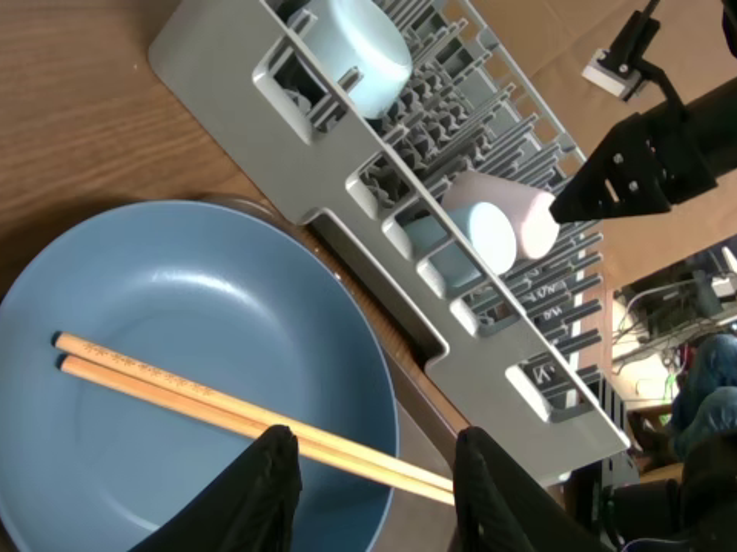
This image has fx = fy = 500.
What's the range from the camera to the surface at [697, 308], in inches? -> The camera is 107.5 in from the surface at [697, 308].
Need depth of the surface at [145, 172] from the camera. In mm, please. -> 315 mm from the camera.
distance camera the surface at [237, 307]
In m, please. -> Around 0.301 m.
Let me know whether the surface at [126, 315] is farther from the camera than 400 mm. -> no
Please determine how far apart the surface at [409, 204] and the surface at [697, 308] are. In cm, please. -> The distance is about 300.0 cm.
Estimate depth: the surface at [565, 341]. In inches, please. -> Estimated at 18.7 in.
